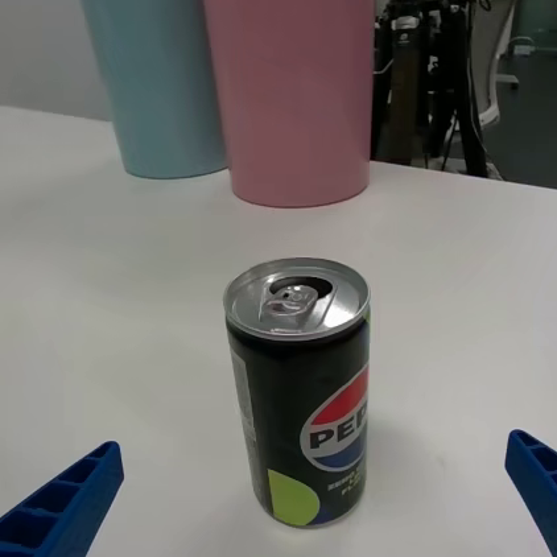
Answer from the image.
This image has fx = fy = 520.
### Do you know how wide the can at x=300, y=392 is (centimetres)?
4.8 centimetres

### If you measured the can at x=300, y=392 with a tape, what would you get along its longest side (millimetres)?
112 millimetres

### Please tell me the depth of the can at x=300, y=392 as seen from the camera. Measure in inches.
6.8 inches

